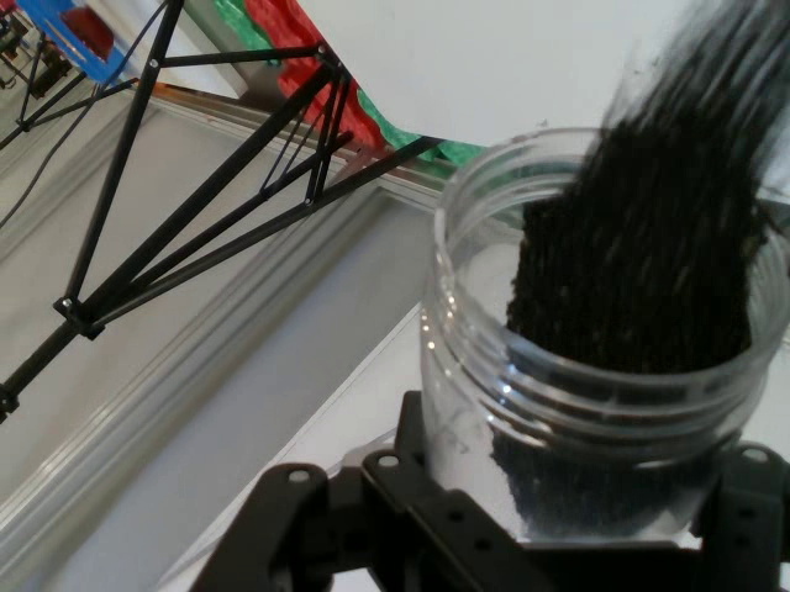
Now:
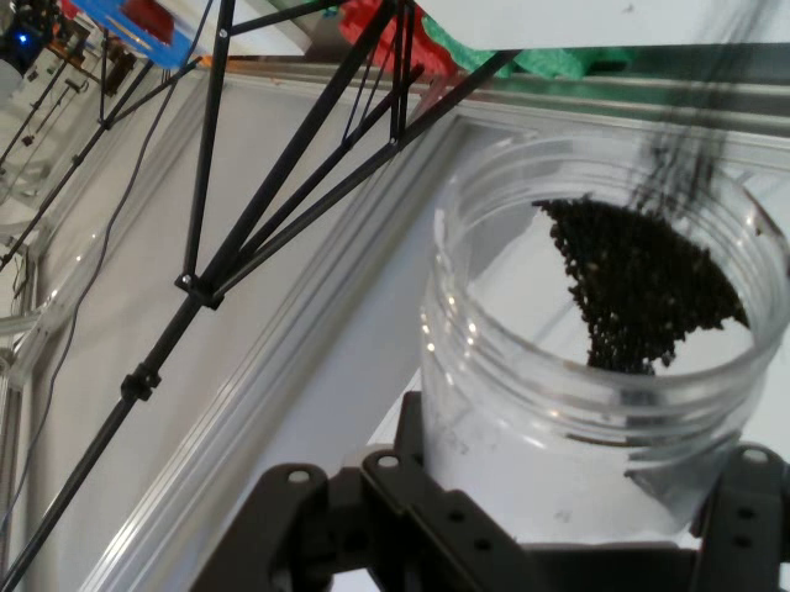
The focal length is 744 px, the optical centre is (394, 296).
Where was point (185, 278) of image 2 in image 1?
[66, 301]
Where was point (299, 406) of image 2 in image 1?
[166, 452]
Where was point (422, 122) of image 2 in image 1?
[343, 187]
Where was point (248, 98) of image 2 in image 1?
[178, 127]
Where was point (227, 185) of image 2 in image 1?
[139, 210]
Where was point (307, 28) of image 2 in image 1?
[246, 75]
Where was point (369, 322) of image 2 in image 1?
[256, 376]
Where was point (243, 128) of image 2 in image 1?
[167, 157]
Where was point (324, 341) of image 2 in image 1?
[205, 387]
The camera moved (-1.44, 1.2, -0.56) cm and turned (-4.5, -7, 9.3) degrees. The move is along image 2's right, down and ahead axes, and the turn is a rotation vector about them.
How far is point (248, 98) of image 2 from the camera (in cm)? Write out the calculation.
In image 1: (178, 127)
Lens distortion: small
Corrected for the turn = (178, 127) rotated by (4.5, 7, -9.3) degrees = (242, 100)
Parallax in x = 242 - 248 = -6 px, too small to triangulate
Depth by eye ~ 224.6 cm
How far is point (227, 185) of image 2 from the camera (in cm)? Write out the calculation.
In image 1: (139, 210)
Lens distortion: small
Corrected for the turn = (139, 210) rotated by (4.5, 7, -9.3) degrees = (220, 189)
Parallax in x = 220 - 227 = -7 px, too small to triangulate
Depth by eye ~ 202.3 cm
